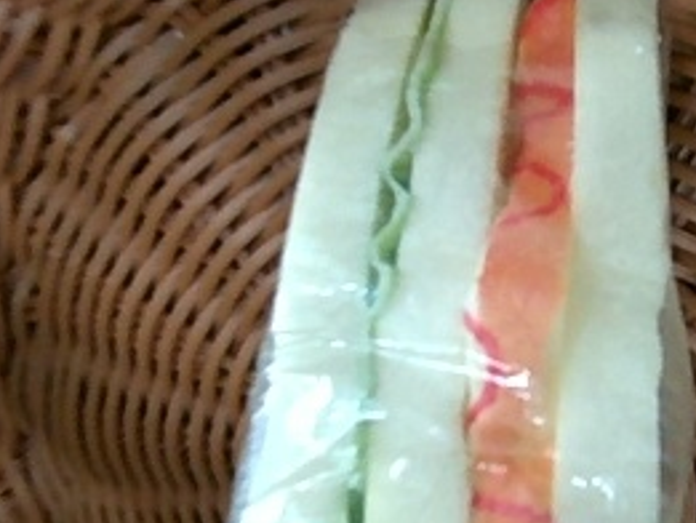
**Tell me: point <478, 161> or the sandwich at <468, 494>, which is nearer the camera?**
sandwich at <468, 494>

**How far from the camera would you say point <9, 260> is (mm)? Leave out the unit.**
225

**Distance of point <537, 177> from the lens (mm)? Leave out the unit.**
136

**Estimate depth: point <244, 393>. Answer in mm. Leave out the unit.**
214

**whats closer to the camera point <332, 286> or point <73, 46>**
point <332, 286>

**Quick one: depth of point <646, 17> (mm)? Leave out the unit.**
145

